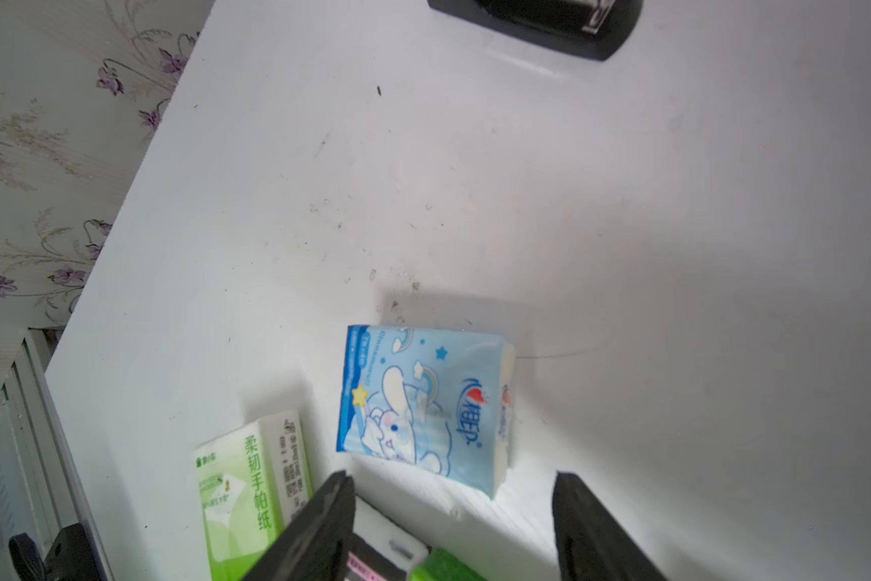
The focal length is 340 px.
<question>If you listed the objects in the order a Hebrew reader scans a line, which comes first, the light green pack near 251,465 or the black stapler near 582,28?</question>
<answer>the black stapler</answer>
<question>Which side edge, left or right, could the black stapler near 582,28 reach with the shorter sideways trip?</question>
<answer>right</answer>
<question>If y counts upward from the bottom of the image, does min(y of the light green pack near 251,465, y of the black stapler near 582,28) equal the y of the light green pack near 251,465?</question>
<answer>yes</answer>
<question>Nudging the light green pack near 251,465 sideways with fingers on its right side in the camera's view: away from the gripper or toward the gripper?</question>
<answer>away from the gripper</answer>
